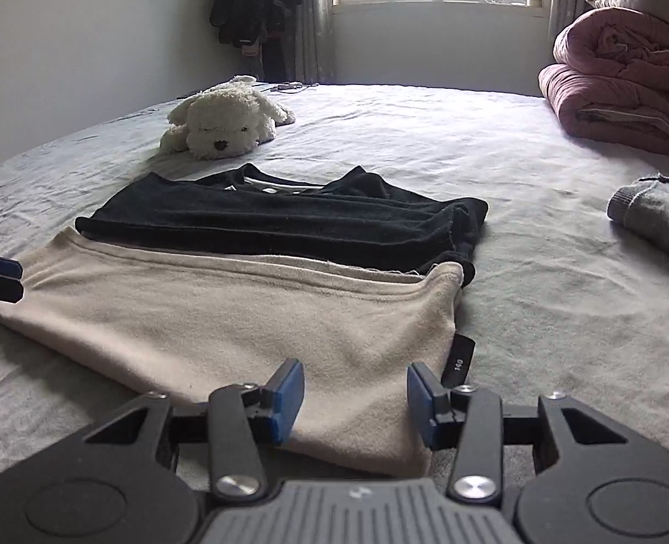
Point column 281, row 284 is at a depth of 26.4 centimetres.
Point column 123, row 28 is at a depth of 169.5 centimetres.
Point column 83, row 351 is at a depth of 21.0 centimetres.
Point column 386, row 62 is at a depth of 234.2 centimetres.
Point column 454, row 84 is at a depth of 221.8 centimetres.
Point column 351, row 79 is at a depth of 248.9 centimetres.
